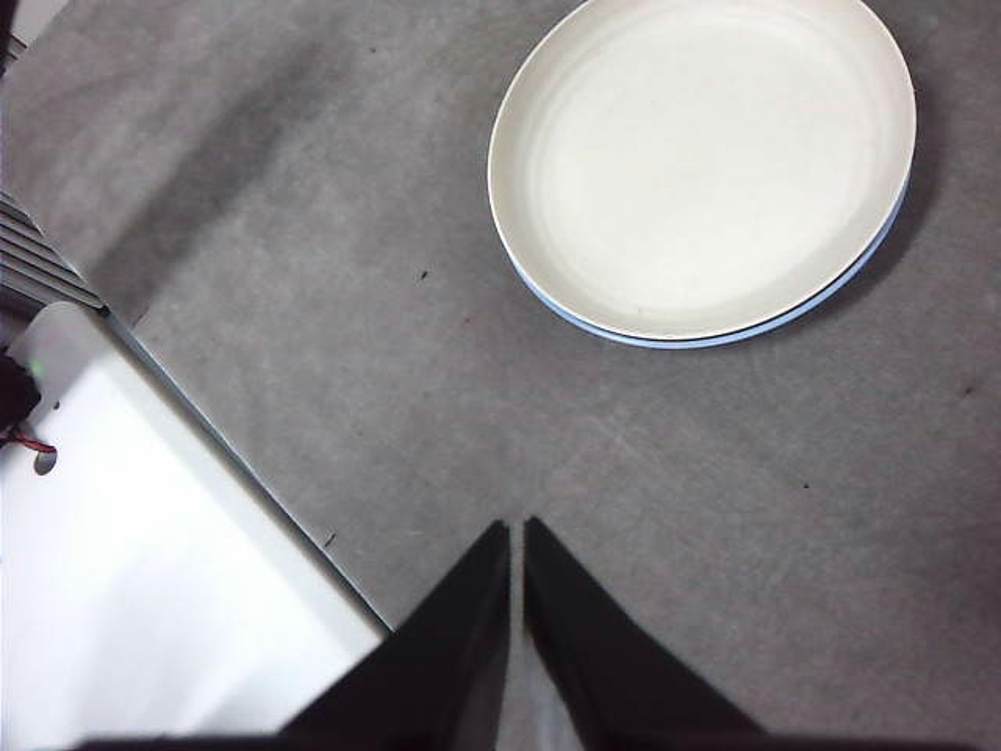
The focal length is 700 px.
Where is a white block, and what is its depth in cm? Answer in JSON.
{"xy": [143, 595], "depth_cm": 40.3}
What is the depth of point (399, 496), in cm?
37.4
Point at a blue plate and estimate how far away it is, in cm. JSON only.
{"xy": [729, 340], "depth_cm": 32.2}
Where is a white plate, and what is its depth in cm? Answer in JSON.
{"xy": [704, 155], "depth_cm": 36.8}
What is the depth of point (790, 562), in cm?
30.2
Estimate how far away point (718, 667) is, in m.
0.300
